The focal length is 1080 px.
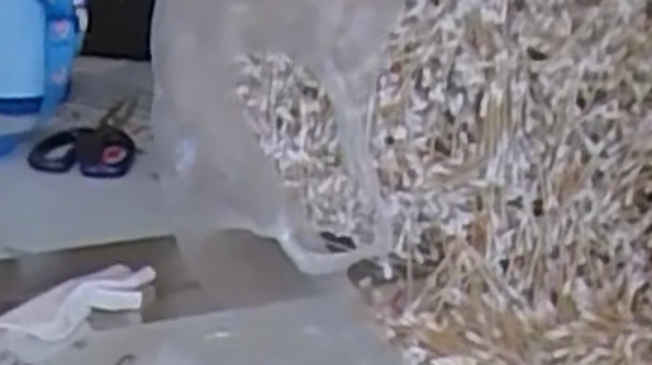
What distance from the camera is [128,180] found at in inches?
37.42

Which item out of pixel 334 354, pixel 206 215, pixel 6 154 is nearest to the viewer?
pixel 334 354

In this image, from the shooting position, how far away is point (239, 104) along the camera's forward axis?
84.4cm

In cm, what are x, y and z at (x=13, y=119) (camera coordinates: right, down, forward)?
(-30.7, -6.2, 106.5)

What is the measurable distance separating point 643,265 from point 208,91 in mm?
357

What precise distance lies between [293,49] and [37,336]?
282 mm

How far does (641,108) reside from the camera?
809 mm

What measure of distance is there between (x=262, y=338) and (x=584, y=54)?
0.310m

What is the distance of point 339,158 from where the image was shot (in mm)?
779

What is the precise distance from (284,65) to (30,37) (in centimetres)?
35.5

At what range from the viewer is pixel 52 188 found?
951 mm

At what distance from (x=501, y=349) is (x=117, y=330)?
0.863 feet

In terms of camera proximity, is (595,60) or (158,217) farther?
(158,217)

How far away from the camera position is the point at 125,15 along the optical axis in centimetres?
118.9

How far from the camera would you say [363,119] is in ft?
2.503

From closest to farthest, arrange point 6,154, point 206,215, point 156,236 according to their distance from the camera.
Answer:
1. point 206,215
2. point 156,236
3. point 6,154

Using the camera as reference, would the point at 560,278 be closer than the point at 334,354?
No

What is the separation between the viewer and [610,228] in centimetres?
78.8

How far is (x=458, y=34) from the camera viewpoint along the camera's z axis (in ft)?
2.561

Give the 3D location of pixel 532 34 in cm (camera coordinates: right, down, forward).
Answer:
(15.1, -10.8, 79.3)

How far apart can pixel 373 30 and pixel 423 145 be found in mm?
89

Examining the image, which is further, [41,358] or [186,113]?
[186,113]

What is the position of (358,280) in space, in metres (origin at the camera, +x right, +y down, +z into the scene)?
(0.024, 0.073, 0.806)
